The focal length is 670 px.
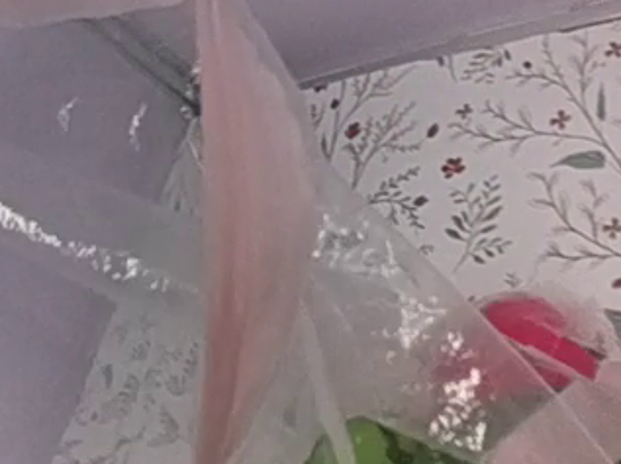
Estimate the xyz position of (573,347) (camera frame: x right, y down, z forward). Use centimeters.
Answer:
(13.4, 5.9, 32.2)

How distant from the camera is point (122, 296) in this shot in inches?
23.27

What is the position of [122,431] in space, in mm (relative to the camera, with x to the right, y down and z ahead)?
(-145, 161, 502)

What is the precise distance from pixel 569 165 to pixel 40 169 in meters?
0.45

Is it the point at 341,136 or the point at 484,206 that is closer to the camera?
the point at 484,206

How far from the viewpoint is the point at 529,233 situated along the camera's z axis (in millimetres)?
382

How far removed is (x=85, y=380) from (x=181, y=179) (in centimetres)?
22.4

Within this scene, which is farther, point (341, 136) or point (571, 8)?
point (341, 136)

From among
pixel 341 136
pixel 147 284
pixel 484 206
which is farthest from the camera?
pixel 147 284

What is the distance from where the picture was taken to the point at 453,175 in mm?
439

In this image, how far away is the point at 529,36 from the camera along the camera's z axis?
45.4cm

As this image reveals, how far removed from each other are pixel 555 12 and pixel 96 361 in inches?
18.80

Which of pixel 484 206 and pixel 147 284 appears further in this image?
pixel 147 284

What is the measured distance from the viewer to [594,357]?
1.039 ft

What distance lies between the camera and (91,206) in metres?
0.61

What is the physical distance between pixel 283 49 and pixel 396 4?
0.438 feet

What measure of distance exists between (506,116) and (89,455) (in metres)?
0.41

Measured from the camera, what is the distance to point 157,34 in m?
0.65

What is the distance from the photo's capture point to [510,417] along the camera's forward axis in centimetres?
27.6

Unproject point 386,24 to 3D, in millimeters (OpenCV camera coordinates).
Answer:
(70, -177, 558)

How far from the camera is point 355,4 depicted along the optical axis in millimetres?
552

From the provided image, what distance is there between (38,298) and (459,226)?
371 millimetres

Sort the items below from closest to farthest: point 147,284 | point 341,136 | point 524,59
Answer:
point 524,59
point 341,136
point 147,284
